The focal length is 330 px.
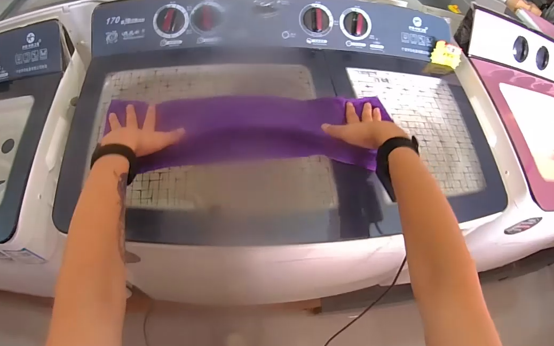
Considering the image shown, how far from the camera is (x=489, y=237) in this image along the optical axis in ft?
2.185

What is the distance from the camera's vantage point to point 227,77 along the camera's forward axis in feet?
2.019

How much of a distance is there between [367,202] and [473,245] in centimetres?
38.0

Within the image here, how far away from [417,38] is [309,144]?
44.1 cm

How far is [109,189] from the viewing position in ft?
1.063

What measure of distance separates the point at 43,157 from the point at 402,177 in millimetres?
625

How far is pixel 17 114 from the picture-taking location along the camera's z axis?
21.54 inches

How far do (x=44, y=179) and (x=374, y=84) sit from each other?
0.702 metres

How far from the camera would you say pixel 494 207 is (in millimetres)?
579

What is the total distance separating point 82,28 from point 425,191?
932 millimetres

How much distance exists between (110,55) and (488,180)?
2.785 ft

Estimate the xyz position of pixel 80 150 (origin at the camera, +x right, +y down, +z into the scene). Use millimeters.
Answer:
(-341, -45, 500)

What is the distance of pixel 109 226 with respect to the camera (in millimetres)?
294

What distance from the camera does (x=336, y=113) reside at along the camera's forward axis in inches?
23.05

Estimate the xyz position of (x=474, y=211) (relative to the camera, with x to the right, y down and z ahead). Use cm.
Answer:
(40.7, 7.0, 58.0)

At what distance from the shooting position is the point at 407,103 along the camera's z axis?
64.9 centimetres

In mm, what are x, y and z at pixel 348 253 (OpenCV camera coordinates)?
(181, 199, 793)

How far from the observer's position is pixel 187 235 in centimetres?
54.7
